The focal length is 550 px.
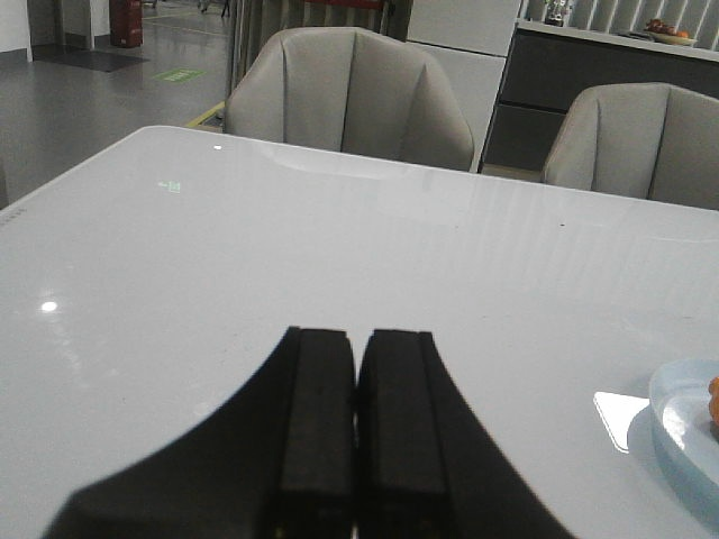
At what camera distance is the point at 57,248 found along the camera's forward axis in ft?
1.62

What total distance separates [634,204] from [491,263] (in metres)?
0.41

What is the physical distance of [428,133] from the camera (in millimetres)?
1113

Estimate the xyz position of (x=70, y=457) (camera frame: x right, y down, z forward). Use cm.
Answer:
(-15.7, 11.5, 30.0)

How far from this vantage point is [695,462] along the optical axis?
361 millimetres

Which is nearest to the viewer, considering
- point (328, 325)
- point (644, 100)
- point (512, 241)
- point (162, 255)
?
point (328, 325)

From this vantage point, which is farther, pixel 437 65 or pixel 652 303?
pixel 437 65

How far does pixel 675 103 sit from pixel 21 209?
3.639 feet

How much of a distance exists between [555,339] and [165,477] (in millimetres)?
457

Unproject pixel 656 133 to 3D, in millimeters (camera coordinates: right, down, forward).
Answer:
(576, -217, 1081)

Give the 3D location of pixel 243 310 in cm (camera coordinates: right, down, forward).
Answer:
(-9.6, 5.4, 45.0)

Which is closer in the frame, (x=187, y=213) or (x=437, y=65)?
(x=187, y=213)

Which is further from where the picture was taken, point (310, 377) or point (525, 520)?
point (310, 377)

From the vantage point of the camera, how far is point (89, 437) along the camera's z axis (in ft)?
1.03

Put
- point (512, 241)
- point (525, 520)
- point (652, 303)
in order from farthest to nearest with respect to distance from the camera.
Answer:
point (512, 241) → point (652, 303) → point (525, 520)

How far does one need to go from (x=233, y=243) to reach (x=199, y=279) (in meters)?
0.08

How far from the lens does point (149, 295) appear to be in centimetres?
44.9

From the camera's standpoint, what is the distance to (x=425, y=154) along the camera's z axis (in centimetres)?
112.0

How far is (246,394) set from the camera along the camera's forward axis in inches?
3.56

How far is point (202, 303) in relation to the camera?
45.0cm

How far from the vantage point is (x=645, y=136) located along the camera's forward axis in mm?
1076

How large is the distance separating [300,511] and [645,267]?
67.4cm

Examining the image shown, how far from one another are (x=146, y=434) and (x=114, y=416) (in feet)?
0.08
